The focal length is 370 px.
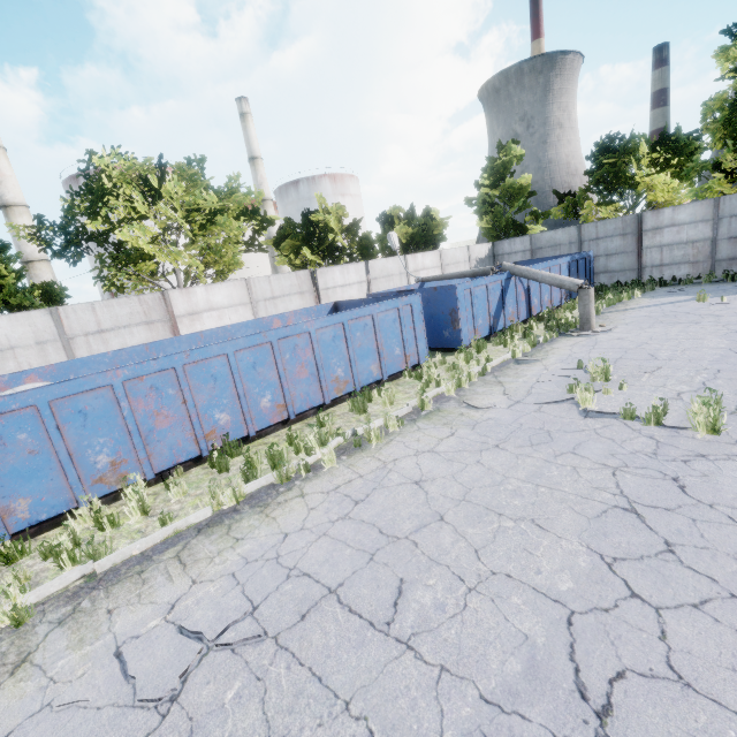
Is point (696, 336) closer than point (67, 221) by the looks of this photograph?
Yes

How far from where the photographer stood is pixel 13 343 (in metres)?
10.4

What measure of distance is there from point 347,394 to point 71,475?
5.74 m

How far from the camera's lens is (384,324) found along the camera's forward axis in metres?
10.1

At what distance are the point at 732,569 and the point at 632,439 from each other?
2.55 m

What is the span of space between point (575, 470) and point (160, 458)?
6.94m

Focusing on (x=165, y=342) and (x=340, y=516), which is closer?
(x=340, y=516)

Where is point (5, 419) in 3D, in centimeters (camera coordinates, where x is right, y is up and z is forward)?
(-535, -76, 543)

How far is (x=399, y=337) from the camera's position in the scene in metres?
10.6

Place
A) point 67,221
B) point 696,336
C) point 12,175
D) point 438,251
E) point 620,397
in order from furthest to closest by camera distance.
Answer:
point 12,175 → point 438,251 → point 67,221 → point 696,336 → point 620,397

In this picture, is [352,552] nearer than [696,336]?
Yes

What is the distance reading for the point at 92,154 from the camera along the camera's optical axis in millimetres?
13539

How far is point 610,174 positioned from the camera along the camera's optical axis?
74.1 ft

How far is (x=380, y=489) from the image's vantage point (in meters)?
5.50

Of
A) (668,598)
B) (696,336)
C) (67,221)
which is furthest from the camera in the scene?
(67,221)

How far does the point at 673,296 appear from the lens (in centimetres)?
1561

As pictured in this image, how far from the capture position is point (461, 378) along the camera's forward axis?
30.0 feet

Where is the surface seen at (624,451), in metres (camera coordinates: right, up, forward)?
(3.73, -1.22, 5.37)

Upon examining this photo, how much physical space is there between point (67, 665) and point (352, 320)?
7.59 m

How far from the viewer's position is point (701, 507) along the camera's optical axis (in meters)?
4.10

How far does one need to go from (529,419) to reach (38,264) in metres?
43.7

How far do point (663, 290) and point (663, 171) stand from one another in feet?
29.9

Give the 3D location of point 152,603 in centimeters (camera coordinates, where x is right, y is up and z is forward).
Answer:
(-241, -263, 411)
